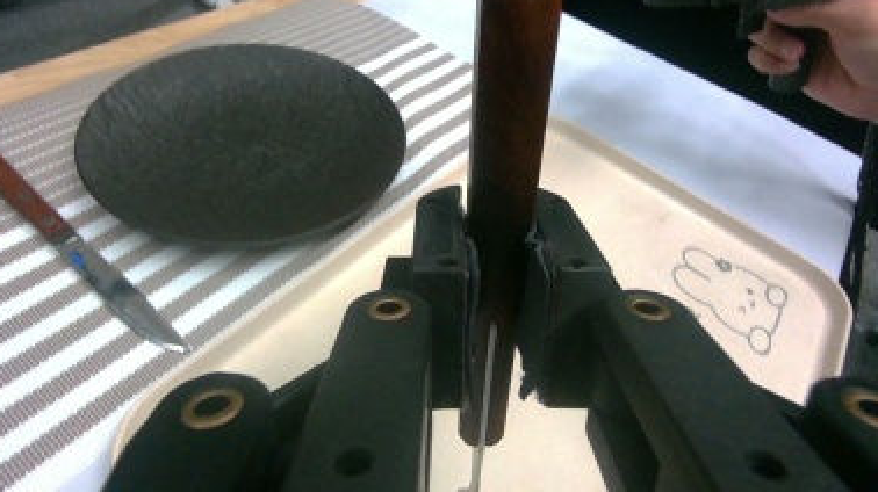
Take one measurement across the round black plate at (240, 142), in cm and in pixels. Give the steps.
Real size ≈ 20.5 cm
Edge pixels: (75, 145), (405, 145)
Size in pixels = 405 − 75 = 330 px
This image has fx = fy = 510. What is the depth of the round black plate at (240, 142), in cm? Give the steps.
Depth = focal length × real size / size in pixels = 510 × 20.5 / 330 = 31.7 cm
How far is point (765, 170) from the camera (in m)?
0.45
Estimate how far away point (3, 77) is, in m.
0.40
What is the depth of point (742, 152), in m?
0.46
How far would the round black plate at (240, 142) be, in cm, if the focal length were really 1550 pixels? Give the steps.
Depth = focal length × real size / size in pixels = 1550 × 20.5 / 330 = 96.3 cm
